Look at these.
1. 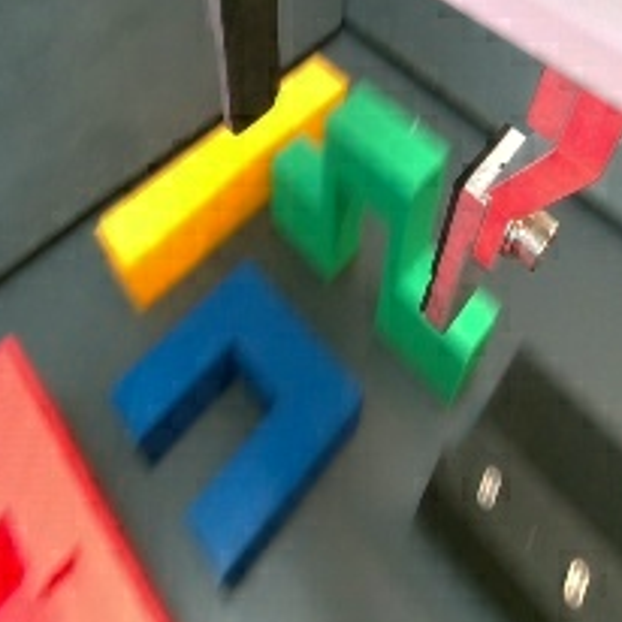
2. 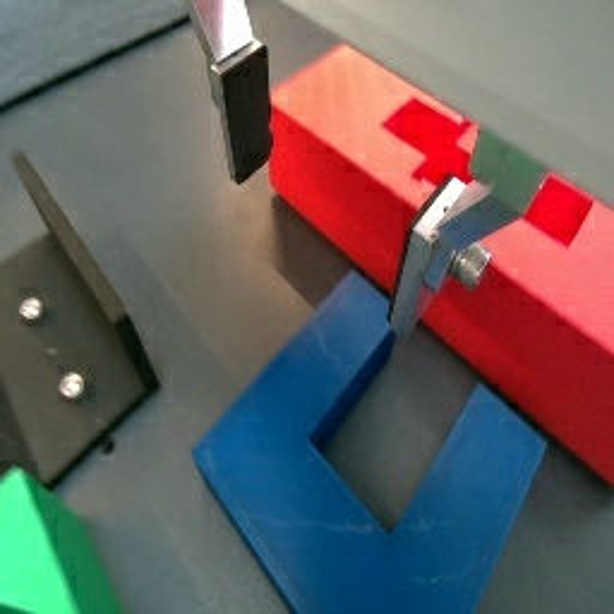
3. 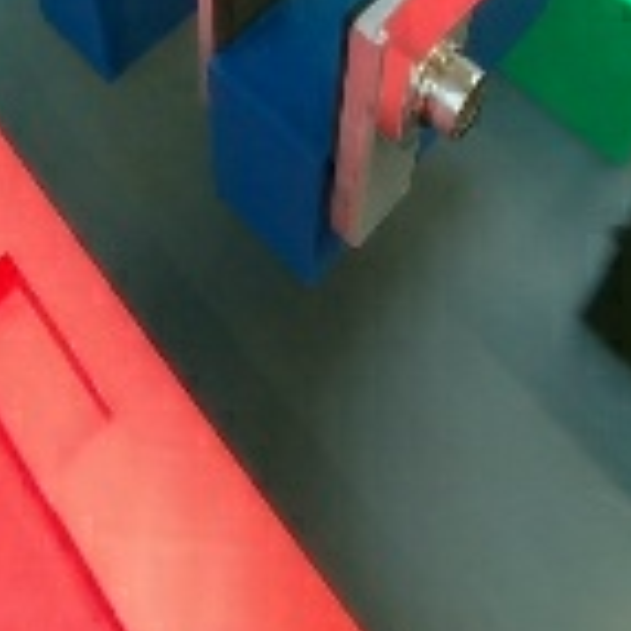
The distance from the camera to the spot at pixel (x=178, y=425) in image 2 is 182 mm.
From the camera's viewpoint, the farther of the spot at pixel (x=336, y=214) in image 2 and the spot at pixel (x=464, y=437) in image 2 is the spot at pixel (x=336, y=214) in image 2.
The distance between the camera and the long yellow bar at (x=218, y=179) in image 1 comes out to 318 mm.
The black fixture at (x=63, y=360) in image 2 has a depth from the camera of 191 mm.
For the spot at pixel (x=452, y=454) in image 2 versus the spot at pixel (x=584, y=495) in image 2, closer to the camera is the spot at pixel (x=452, y=454) in image 2.
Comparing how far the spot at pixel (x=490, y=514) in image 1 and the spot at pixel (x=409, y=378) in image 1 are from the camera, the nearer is the spot at pixel (x=490, y=514) in image 1.
